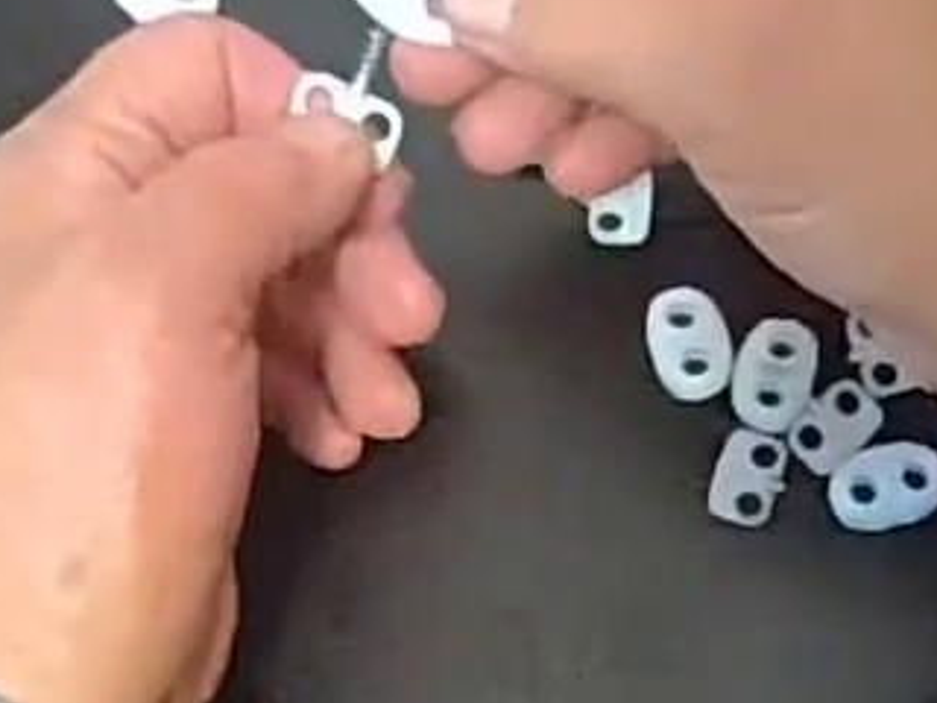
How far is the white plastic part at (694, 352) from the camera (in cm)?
32.6
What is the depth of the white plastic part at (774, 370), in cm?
32.5
